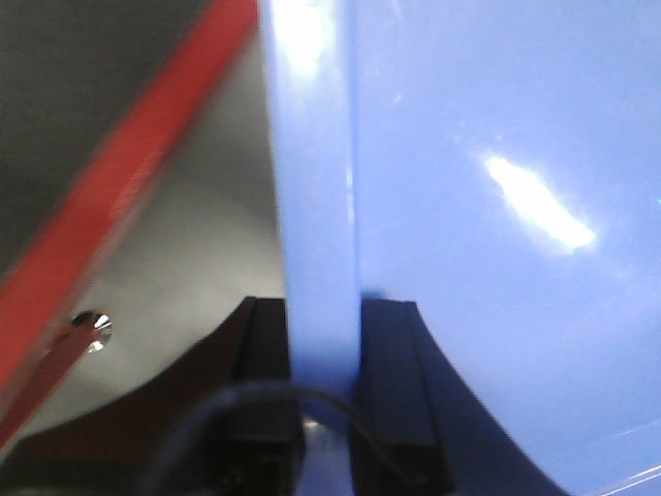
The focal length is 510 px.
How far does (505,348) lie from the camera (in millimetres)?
177

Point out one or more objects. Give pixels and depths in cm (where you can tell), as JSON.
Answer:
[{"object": "shiny metal fitting", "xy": [90, 327]}, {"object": "dark cable", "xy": [321, 395]}, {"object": "blue tray", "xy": [496, 206], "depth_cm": 15.5}]

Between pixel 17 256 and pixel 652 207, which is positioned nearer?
pixel 652 207

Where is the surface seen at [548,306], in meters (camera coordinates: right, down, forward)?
(0.077, 0.027, 0.170)

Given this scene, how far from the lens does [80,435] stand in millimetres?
66

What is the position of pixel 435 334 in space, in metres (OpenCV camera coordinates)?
(0.040, 0.037, 0.173)

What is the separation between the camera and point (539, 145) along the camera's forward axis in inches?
5.84

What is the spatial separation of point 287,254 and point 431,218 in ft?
0.284

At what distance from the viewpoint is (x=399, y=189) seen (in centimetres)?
15.6

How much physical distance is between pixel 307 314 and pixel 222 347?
1.7 cm

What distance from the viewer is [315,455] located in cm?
10.4

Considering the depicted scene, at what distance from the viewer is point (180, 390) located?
0.078m

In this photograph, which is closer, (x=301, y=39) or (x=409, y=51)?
(x=301, y=39)

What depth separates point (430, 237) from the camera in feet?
0.527

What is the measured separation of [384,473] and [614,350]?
0.144m

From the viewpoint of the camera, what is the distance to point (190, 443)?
6.6 centimetres

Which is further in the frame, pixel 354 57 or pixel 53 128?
pixel 53 128
